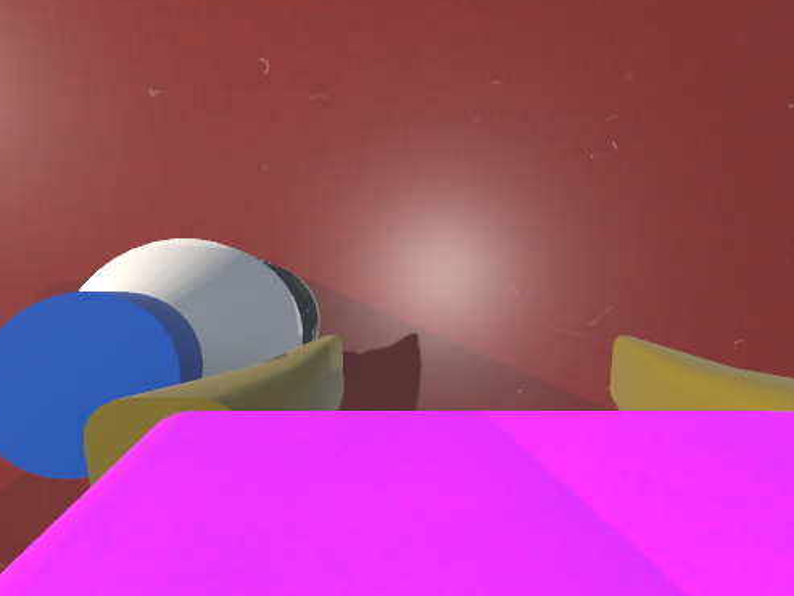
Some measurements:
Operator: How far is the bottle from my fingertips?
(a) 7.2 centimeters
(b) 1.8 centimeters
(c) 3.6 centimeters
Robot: a
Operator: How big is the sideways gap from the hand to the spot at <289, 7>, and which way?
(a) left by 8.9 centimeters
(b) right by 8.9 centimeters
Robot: a
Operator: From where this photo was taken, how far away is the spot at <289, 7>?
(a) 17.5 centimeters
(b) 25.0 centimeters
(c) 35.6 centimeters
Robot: b
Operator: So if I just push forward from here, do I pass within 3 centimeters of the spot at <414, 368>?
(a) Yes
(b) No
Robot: b
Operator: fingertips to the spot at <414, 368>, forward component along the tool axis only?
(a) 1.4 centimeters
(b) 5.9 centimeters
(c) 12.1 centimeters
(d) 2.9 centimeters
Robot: c
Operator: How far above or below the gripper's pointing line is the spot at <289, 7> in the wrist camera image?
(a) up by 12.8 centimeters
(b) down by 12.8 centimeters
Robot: a
